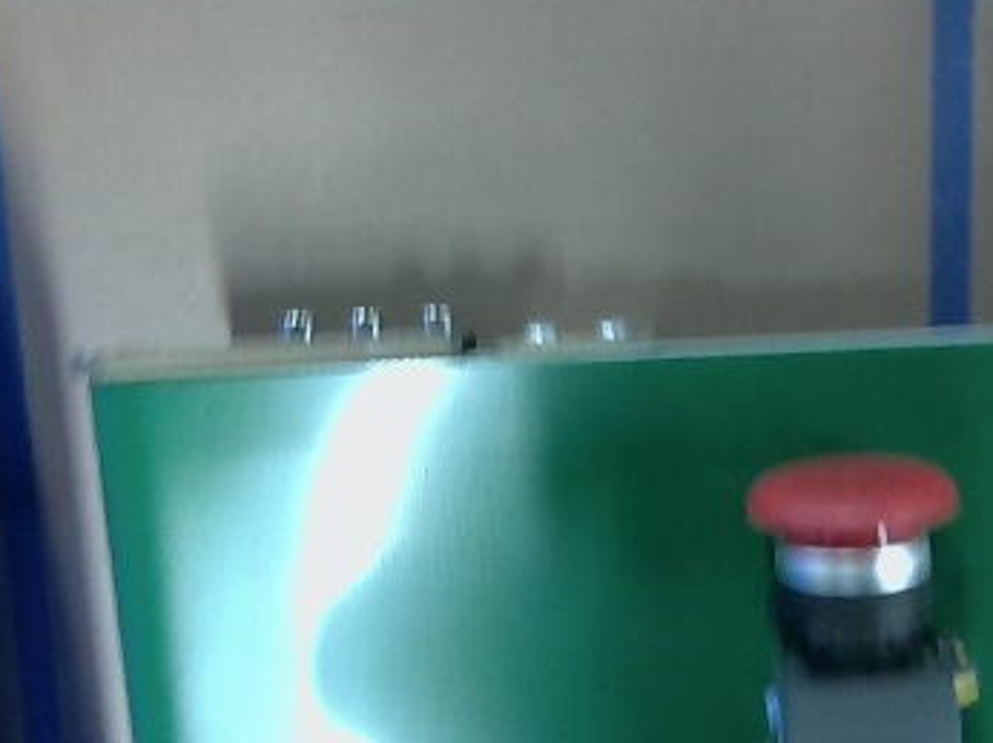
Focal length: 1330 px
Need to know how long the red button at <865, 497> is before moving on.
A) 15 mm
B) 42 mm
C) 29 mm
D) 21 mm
B) 42 mm
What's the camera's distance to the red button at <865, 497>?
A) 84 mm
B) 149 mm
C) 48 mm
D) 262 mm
D) 262 mm
